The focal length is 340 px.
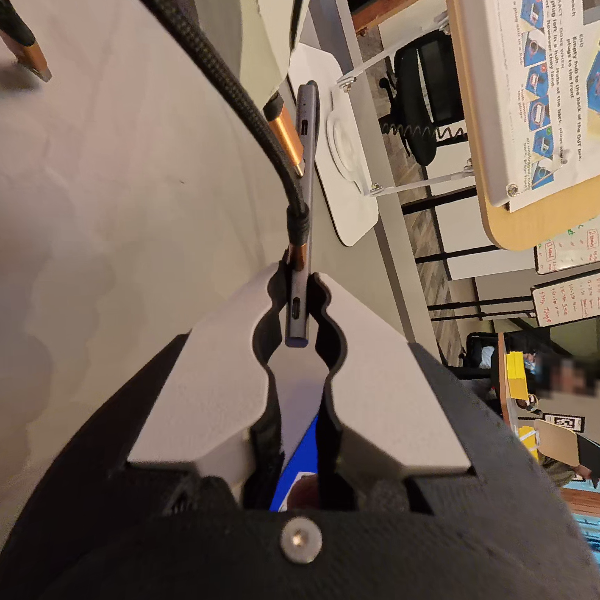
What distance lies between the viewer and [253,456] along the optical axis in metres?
0.070

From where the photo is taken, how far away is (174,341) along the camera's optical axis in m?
0.092

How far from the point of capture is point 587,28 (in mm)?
333

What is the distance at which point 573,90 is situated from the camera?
34.6cm

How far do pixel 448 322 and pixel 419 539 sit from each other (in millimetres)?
5092

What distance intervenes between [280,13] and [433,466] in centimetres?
10.9

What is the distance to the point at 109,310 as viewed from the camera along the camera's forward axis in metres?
0.169

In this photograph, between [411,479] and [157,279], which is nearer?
[411,479]

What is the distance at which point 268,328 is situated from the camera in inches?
3.95

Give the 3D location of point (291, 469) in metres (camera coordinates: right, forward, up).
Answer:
(-0.007, 0.257, -0.129)

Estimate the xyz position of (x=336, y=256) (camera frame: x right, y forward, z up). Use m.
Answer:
(0.042, 0.394, 0.049)

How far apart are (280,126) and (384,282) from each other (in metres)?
0.422

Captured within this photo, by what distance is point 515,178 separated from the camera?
0.330 meters

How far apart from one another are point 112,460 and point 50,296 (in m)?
0.117

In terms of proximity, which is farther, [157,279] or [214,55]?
[157,279]

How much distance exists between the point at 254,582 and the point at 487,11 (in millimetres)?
397

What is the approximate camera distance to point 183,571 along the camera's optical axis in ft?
0.150

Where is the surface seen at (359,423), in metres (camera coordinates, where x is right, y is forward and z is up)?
(0.013, 0.071, -0.026)

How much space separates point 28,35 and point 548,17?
414 millimetres

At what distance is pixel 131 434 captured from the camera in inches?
2.67
